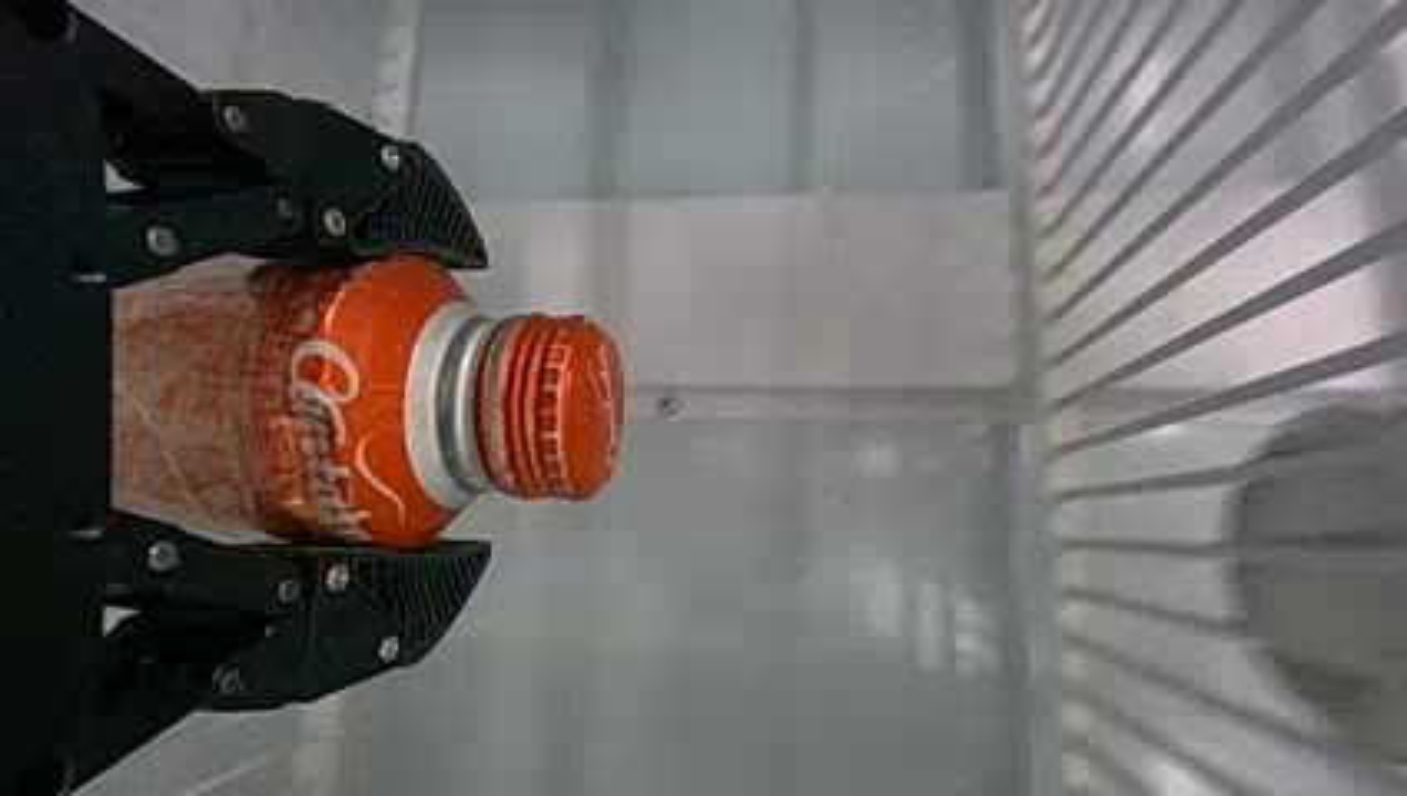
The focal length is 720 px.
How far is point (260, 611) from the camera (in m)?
0.114
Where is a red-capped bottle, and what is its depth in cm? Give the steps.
Position in the image: (333, 402)
Endpoints: (368, 263), (368, 538)
Span in the image = 538 - 263 = 275 px
Physical span ≈ 5.4 cm
Depth = focal length * physical span / span in the image = 720 * 5.4 / 275 = 14.1 cm
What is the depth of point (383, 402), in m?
0.137
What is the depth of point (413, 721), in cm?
29.4
